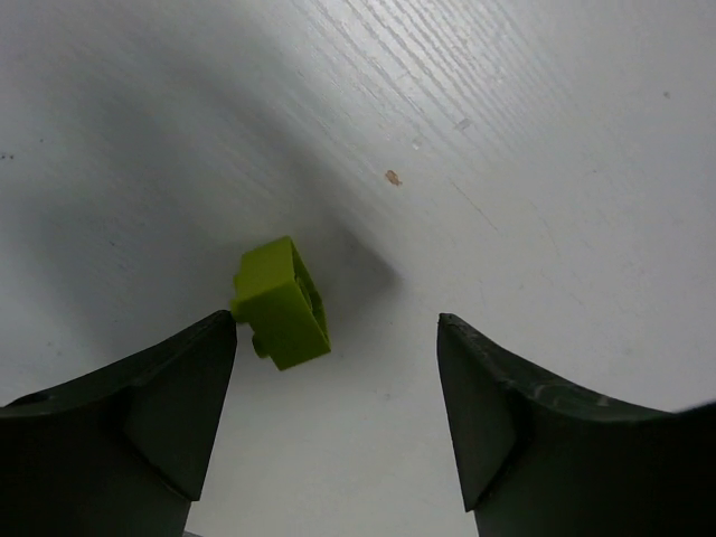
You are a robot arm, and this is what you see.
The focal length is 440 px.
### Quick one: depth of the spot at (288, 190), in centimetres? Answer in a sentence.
The camera is separated from the spot at (288, 190) by 15.1 centimetres.

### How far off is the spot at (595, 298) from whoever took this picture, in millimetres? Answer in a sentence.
The depth of the spot at (595, 298) is 197 millimetres.

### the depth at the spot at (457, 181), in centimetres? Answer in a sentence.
The range from the camera to the spot at (457, 181) is 15.9 centimetres.

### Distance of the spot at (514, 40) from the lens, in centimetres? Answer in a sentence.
The spot at (514, 40) appears at a camera distance of 13.8 centimetres.

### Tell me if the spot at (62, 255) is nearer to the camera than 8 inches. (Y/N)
Y

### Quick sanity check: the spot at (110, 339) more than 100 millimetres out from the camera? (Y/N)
Y

